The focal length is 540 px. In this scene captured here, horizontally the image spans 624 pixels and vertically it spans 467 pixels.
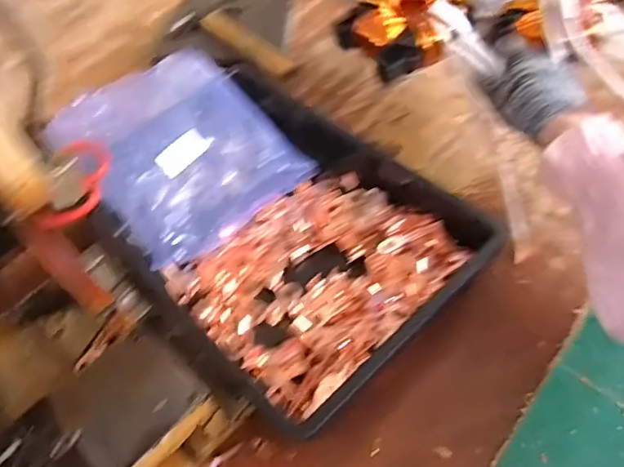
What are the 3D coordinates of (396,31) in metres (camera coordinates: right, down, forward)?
(0.090, -0.214, 0.570)

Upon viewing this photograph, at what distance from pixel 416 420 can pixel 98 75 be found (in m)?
0.62

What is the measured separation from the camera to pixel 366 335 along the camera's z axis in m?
0.45

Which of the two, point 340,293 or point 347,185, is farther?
point 347,185

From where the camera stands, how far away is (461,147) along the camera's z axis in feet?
1.99

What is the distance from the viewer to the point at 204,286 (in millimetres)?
517

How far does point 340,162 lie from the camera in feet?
1.98

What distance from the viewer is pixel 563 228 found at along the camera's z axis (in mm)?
508

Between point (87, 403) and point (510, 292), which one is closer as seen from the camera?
point (87, 403)

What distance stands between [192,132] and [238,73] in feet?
0.44

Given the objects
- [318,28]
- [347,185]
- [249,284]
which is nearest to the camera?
[249,284]

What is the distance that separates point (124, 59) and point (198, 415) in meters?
0.58

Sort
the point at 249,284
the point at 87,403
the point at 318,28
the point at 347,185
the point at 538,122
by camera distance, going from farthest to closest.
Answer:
the point at 318,28 > the point at 347,185 > the point at 249,284 > the point at 538,122 > the point at 87,403

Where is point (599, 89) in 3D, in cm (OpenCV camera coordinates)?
(31.0, -15.6, 58.1)

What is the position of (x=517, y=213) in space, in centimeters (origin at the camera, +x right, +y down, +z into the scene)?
(19.7, -1.9, 51.6)

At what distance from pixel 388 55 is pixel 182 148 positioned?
9.34 inches

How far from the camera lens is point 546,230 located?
0.52 m

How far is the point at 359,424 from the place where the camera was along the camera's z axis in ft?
1.40

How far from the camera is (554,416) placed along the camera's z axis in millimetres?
1039

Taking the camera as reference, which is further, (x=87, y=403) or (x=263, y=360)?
(x=263, y=360)

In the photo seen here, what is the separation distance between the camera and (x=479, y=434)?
0.41 metres

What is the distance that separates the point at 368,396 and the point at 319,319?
3.12 inches

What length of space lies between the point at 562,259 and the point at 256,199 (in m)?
0.30
